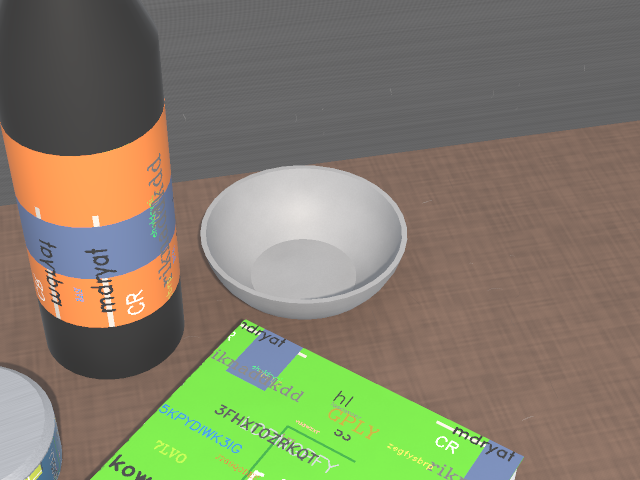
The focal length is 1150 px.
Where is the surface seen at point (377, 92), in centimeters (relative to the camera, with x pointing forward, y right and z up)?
(99.3, 5.0, 12.8)

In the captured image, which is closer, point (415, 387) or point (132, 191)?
point (132, 191)

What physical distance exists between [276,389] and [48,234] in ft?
0.44

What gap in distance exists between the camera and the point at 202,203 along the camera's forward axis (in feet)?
2.35

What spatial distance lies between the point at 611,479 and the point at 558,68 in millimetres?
535

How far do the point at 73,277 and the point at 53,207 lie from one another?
0.04 meters

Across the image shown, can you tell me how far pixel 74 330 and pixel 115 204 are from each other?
3.49 inches

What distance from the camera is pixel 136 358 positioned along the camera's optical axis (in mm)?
602

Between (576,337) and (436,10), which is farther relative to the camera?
(436,10)

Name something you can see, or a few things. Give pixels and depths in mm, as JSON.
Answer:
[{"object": "bowl", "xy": [303, 240], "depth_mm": 685}]

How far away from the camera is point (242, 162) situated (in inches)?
39.78

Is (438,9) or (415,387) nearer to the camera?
(415,387)

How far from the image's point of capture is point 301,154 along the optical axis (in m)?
1.02

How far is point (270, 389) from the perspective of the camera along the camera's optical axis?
568mm

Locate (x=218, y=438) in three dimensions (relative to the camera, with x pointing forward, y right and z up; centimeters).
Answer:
(54.5, -4.8, -9.4)

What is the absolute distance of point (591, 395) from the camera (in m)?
0.60

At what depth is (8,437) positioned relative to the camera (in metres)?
0.54

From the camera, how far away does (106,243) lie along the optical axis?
0.54 meters
